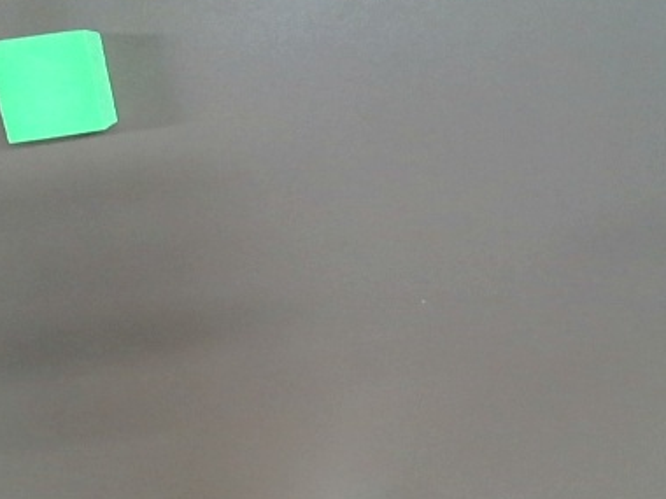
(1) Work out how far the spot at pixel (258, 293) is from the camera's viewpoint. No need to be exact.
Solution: 53 cm
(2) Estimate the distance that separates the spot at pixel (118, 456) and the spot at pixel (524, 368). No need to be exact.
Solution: 35 cm
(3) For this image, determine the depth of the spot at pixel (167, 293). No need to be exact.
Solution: 52 cm
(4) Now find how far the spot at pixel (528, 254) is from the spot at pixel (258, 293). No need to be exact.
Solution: 22 cm
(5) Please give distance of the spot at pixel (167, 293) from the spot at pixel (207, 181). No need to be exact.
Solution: 9 cm
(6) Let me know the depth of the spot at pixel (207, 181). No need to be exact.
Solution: 50 cm
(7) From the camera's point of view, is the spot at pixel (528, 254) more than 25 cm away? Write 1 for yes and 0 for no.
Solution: 1
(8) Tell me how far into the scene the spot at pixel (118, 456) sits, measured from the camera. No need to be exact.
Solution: 55 cm
